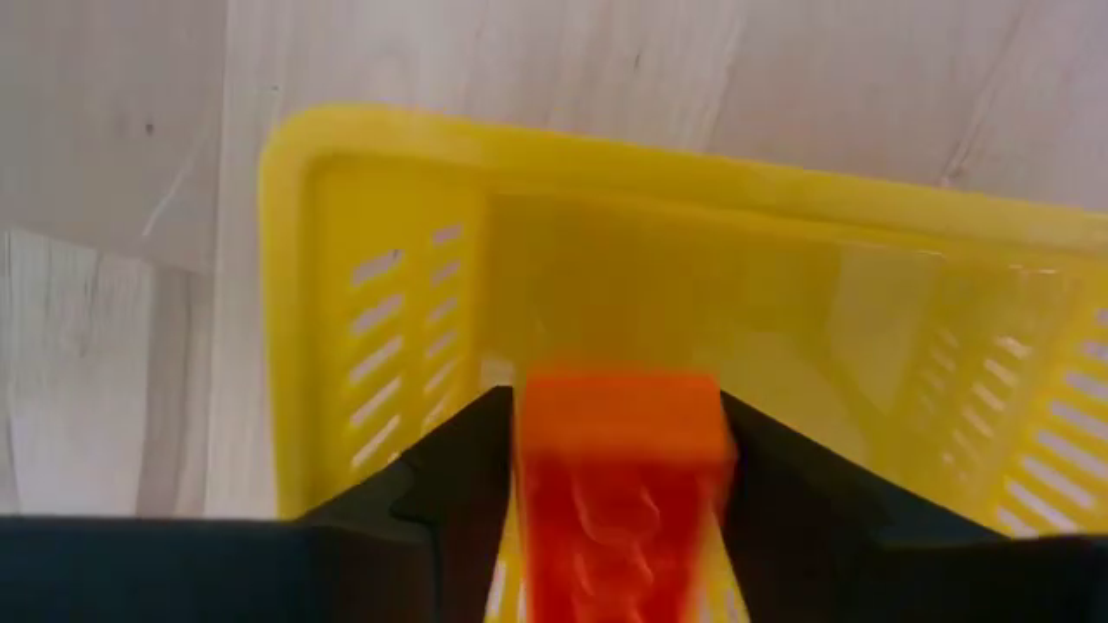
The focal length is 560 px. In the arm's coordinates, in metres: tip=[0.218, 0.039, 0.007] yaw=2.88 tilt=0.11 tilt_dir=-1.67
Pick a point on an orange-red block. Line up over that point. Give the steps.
Orange-red block: pixel (620, 456)
Going straight down, the gripper lands at: (611, 414)
Error right in the image: about -0.001 m
Error up in the image: about 0.006 m, ignoring height (the point only appears below the landing spot because of the viewpoint)
Image right, in the arm's axes = (cos(yaw), sin(yaw)) = (cos(2.88), sin(2.88)) = (-0.966, 0.259)
Image up, in the arm's axes = (-sin(yaw), cos(yaw)) = (-0.259, -0.966)
Move = error right * image right + error up * image up = -0.001 * (-0.966, 0.259) + 0.006 * (-0.259, -0.966) = (-0.001, -0.006) m
Goal = tip + move = (0.218, 0.039) + (-0.001, -0.006) = (0.217, 0.033) m
Distance to move = sqrt((-0.001)^2 + (-0.006)^2) = 0.006 m
Lined up already (within 0.02 m)? 0.006 < 0.02, so yes
